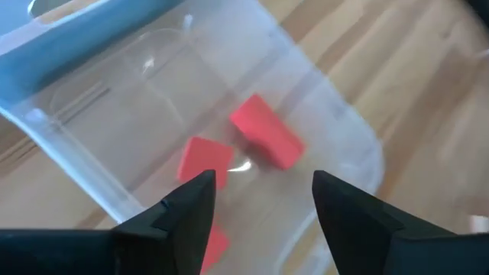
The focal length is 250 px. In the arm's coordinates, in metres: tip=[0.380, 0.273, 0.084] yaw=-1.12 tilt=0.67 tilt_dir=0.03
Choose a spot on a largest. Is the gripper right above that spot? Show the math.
Largest: at (263, 141)
Where the gripper would land: (221, 193)
Offset right in the image ~ 0.028 m
Offset up in the image ~ 0.039 m
Image right, in the arm's axes = (cos(yaw), sin(yaw)) = (cos(-1.12), sin(-1.12)) = (0.436, -0.900)
Image up, in the arm's axes = (-sin(yaw), cos(yaw)) = (0.900, 0.436)
Move = offset right * image right + offset up * image up = 0.028 * (0.436, -0.900) + 0.039 * (0.900, 0.436) = (0.047, -0.008) m
Target = tip + move = (0.380, 0.273) + (0.047, -0.008) = (0.427, 0.265) m
Length of the move = sqrt(0.047**2 + (-0.008)**2) = 0.048 m
Lined up (within 0.02 m)? 0.048 >= 0.02, so no
